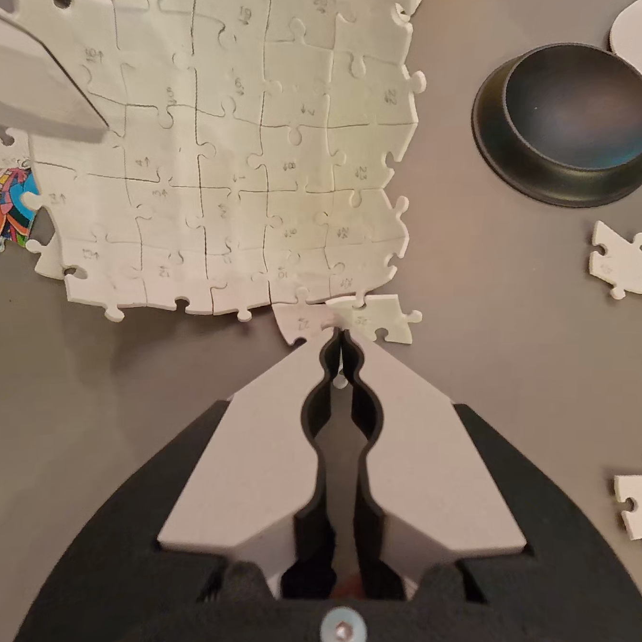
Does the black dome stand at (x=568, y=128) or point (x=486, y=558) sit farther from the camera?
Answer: black dome stand at (x=568, y=128)
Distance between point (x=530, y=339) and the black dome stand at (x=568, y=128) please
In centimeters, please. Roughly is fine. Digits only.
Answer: 10
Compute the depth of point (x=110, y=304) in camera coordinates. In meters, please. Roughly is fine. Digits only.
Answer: 0.14
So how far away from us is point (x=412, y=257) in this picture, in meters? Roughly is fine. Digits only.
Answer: 0.18
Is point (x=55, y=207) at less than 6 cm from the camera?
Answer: No.
